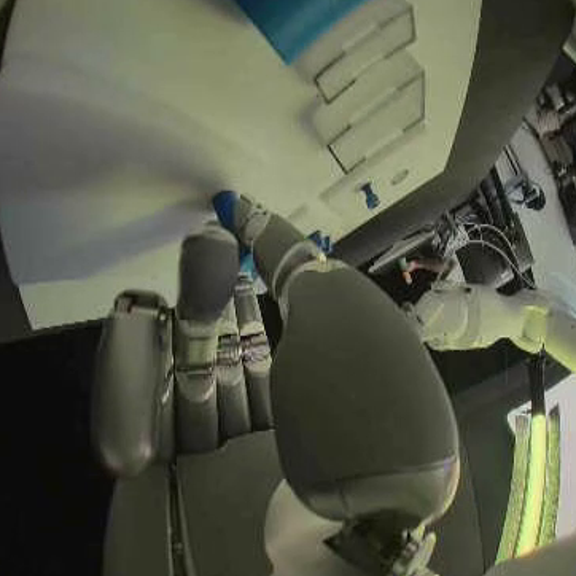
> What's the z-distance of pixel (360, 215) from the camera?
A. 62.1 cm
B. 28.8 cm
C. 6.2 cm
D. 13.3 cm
B. 28.8 cm
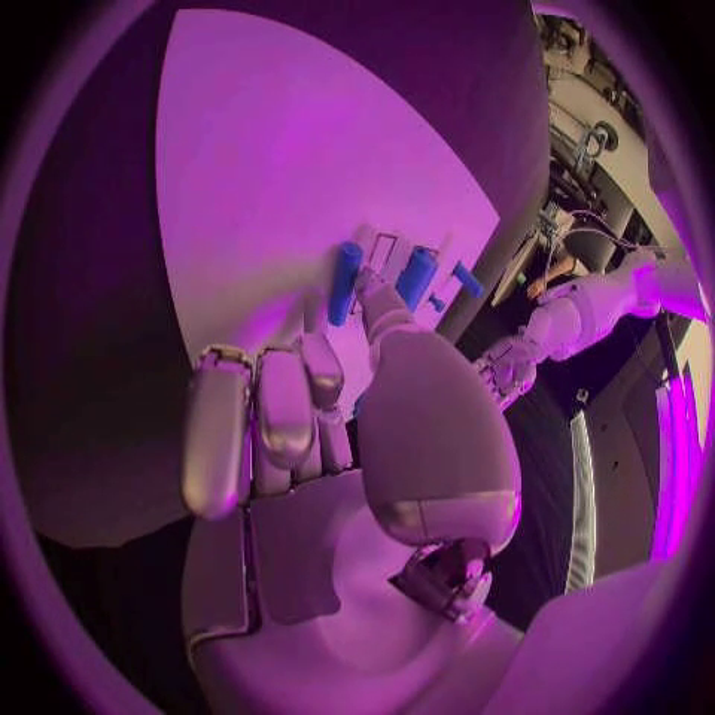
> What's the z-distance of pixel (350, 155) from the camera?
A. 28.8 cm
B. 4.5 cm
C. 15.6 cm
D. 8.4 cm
D. 8.4 cm
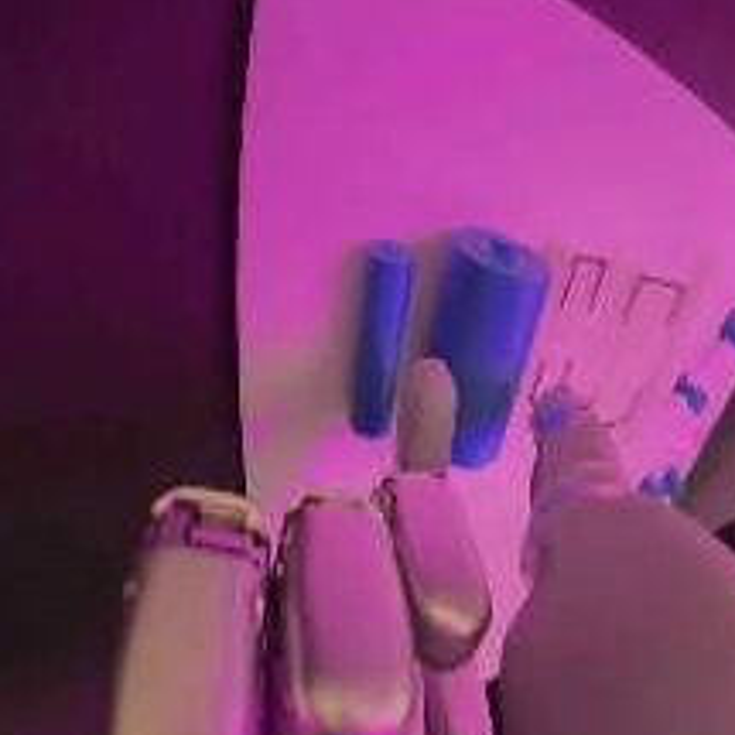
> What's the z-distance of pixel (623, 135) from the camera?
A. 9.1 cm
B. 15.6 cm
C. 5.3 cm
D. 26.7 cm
B. 15.6 cm
